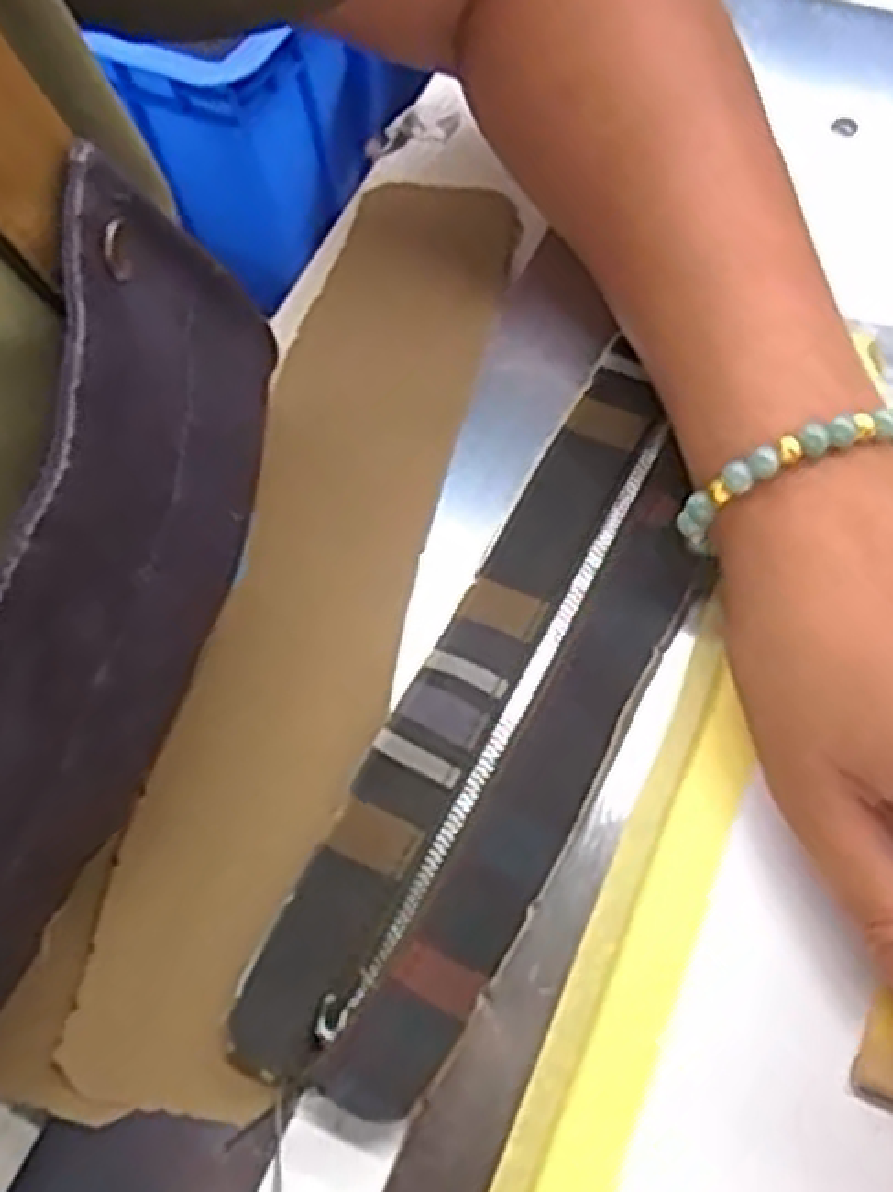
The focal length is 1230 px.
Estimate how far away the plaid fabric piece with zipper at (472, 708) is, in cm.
30.9
